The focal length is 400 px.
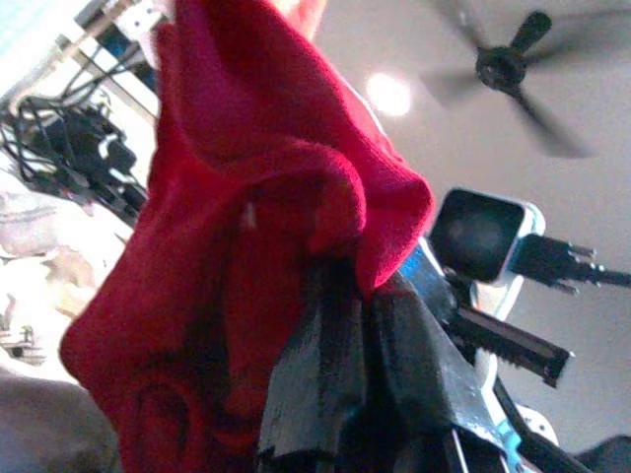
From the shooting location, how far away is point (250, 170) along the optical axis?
0.083 meters

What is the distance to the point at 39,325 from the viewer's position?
323 mm

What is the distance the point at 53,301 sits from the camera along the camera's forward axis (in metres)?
0.334

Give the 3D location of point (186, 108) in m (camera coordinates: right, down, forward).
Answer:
(-0.030, -0.029, 0.089)

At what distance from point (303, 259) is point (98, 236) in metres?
0.332

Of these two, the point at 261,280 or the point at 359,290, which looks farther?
the point at 261,280

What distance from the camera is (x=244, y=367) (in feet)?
0.325

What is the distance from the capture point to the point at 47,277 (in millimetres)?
333

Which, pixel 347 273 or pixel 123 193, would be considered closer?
pixel 347 273

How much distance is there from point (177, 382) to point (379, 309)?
62 mm

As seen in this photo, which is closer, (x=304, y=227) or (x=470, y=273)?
(x=304, y=227)

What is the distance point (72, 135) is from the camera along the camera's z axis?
560mm

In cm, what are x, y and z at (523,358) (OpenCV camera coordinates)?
(7.6, 4.5, 14.8)

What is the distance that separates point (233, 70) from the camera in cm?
9.0

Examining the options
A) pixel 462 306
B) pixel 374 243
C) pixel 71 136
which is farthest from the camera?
pixel 71 136

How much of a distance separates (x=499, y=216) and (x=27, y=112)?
58.3 cm

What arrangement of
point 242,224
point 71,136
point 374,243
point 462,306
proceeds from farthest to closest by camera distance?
point 71,136
point 462,306
point 242,224
point 374,243

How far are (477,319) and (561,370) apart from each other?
3.3 centimetres

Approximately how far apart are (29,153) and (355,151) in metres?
0.567

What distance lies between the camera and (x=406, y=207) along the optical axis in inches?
3.09

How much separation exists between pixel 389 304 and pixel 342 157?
29 millimetres

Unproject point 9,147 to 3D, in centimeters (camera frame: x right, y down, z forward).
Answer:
(-37.4, -11.0, 47.5)

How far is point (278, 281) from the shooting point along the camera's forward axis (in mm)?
97
